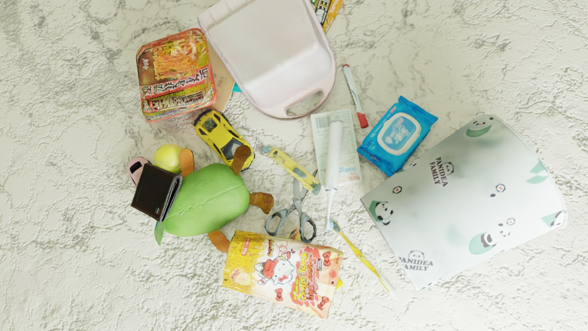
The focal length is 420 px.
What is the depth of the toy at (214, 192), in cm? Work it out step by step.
Edge pixels: (247, 146), (159, 244)
Real span ≈ 26.4 cm
Apparent span = sqrt((247 - 159)^2 + (244 - 146)^2) = 132 px
Distance from the camera = focal length * real span / apparent span = 420 * 26.4 / 132 = 84.0 cm
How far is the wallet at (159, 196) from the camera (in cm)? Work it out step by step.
Edge pixels: (164, 169), (146, 214)
Real span ≈ 9.6 cm
Apparent span = sqrt((164 - 146)^2 + (214 - 169)^2) = 48 px
Distance from the camera = focal length * real span / apparent span = 420 * 9.6 / 48 = 84.0 cm
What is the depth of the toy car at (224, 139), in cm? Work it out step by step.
Edge pixels: (200, 113), (249, 167)
Real span ≈ 15.3 cm
Apparent span = sqrt((249 - 200)^2 + (167 - 113)^2) = 73 px
Distance from the camera = focal length * real span / apparent span = 420 * 15.3 / 73 = 88.0 cm
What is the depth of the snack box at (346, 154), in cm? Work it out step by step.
Edge pixels: (330, 111), (341, 186)
Real span ≈ 15.5 cm
Apparent span = sqrt((341 - 330)^2 + (186 - 111)^2) = 76 px
Distance from the camera = focal length * real span / apparent span = 420 * 15.5 / 76 = 85.7 cm
